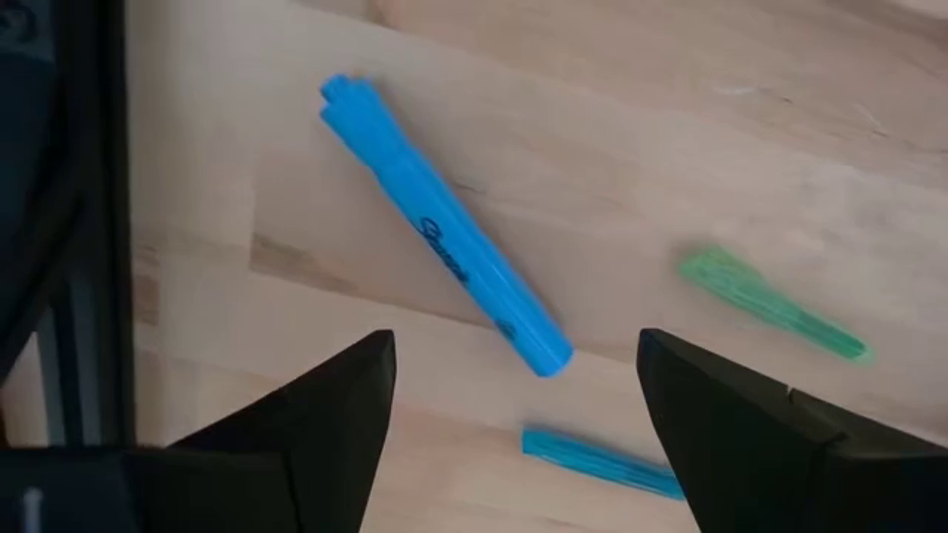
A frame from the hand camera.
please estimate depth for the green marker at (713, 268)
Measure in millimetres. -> 175 mm.
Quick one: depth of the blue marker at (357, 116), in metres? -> 0.139 m.
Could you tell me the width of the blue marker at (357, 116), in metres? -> 0.015 m.
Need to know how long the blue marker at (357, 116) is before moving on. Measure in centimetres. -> 12.1 cm.
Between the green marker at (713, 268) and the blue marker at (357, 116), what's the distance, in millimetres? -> 134 mm.
